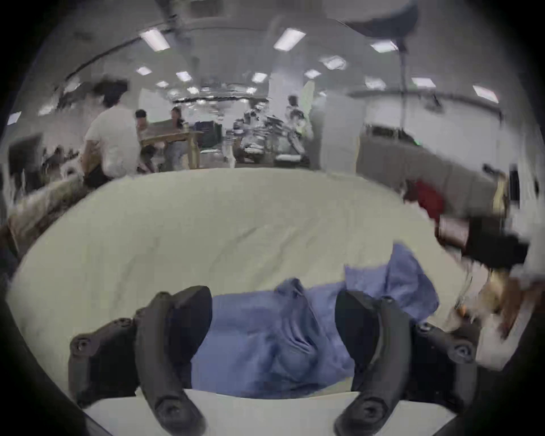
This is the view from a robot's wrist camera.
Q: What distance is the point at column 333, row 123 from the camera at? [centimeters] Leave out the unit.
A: 273.0
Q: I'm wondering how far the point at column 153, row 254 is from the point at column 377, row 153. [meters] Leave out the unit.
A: 1.380
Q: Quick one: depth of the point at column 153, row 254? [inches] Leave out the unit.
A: 10.7
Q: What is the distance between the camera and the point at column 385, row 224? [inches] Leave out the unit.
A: 20.1
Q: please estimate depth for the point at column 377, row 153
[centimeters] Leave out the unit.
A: 98.8
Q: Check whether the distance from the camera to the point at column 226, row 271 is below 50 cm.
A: yes
